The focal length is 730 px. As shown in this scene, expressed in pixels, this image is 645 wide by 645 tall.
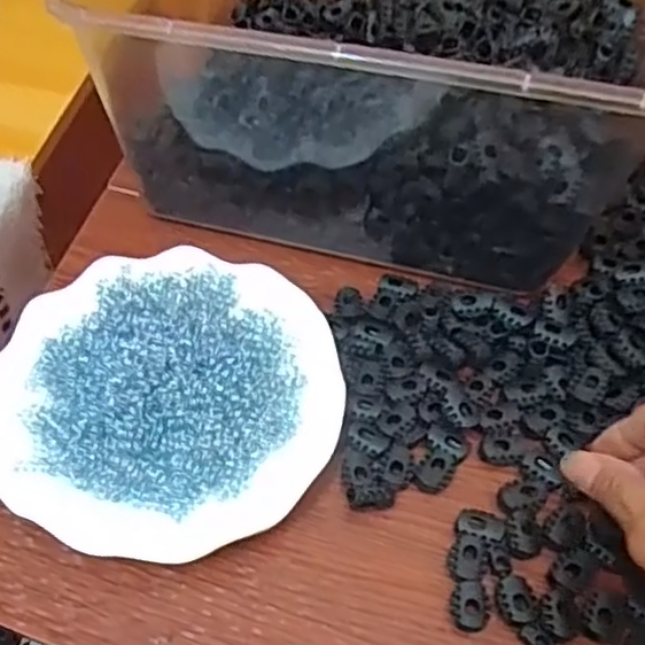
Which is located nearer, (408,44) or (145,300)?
(145,300)

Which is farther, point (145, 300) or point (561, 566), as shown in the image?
point (145, 300)

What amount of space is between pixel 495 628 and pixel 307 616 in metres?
0.09

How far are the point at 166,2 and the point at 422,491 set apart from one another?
50.8 centimetres

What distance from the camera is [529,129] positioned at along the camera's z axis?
17.17 inches

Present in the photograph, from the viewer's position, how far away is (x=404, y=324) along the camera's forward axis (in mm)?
426

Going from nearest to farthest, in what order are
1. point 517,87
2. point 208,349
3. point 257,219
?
point 517,87 → point 208,349 → point 257,219

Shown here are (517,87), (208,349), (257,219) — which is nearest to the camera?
(517,87)

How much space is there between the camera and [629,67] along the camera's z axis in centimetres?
45.8

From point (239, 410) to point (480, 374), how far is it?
0.433ft

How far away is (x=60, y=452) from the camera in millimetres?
350

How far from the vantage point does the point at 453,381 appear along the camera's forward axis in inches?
16.10

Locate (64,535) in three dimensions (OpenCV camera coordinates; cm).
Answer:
(-12.2, 10.1, 32.4)

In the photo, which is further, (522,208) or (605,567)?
(522,208)

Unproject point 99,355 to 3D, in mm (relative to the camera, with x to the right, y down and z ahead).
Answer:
(-116, 17, 370)

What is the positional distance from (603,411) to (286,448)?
0.16 m

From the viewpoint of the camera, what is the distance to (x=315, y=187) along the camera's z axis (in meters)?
0.43

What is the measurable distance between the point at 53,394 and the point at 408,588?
20.8 centimetres

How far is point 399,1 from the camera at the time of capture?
0.53m

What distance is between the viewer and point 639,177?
0.50 meters

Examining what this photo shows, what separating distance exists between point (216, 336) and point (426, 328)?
0.12 meters

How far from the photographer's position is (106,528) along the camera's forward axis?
0.33m

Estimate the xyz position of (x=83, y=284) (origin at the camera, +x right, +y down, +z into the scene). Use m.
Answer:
(-0.135, -0.022, 0.407)
